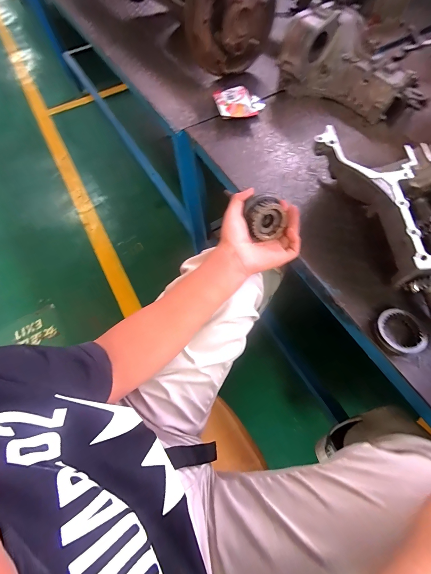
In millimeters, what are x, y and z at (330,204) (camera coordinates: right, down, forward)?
(245, -177, 565)

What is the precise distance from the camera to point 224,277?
1.176 ft

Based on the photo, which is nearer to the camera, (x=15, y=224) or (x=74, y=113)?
(x=15, y=224)

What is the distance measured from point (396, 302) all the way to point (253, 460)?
435 millimetres

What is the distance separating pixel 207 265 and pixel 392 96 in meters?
0.66

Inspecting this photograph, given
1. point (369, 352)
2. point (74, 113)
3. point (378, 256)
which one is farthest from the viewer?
point (74, 113)

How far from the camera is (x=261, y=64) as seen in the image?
0.83 metres

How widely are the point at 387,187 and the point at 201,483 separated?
568mm

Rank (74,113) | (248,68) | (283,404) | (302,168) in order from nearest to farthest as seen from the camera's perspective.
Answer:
(302,168) → (248,68) → (283,404) → (74,113)

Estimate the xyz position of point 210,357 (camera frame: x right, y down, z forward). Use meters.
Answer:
(-0.008, 0.112, 0.415)

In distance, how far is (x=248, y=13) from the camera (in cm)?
69.9

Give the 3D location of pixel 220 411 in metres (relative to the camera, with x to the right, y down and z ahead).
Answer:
(0.011, 0.299, 0.634)

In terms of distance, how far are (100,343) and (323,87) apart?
2.722ft

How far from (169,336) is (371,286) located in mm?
360

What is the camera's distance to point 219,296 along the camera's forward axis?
37.1cm

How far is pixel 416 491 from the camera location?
0.28m

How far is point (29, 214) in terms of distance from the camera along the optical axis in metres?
1.71

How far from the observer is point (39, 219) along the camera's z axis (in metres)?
1.69

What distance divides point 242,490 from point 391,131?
2.848 ft

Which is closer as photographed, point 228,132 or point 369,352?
point 369,352

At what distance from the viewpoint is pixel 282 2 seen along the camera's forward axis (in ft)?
2.85

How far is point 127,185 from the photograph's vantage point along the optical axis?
1.59m
